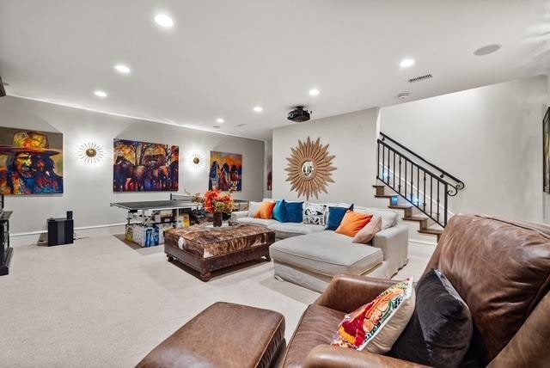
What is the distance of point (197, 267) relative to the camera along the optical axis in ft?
10.0

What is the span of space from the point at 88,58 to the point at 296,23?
2423 millimetres

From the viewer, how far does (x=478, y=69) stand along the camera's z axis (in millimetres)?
3078

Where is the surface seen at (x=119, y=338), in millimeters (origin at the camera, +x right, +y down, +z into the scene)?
(-1198, 1184, 1926)

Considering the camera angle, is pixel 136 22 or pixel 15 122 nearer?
pixel 136 22

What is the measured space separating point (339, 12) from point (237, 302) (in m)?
2.78

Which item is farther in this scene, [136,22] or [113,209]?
[113,209]

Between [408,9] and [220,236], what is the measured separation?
3.07 meters

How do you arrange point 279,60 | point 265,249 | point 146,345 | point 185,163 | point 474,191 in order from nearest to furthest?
point 146,345 → point 279,60 → point 265,249 → point 474,191 → point 185,163

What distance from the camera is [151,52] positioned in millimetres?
2758

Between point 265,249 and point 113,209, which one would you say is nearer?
point 265,249

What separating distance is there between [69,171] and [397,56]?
580 cm

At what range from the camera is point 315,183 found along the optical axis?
5.77m

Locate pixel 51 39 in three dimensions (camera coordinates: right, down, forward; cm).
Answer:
(-224, -144, 252)

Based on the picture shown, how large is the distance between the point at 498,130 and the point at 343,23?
3.64 m

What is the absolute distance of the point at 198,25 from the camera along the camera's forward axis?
2293 mm

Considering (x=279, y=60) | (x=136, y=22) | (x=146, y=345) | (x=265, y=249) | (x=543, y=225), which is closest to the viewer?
(x=543, y=225)

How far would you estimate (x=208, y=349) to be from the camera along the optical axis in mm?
1186

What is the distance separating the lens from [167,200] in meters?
5.73

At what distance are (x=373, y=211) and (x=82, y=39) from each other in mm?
4047

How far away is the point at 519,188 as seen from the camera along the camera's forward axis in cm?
391

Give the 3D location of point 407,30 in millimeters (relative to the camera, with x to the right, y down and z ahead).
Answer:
(1226, -1417, 2316)

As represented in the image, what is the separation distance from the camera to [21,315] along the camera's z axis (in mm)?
2207
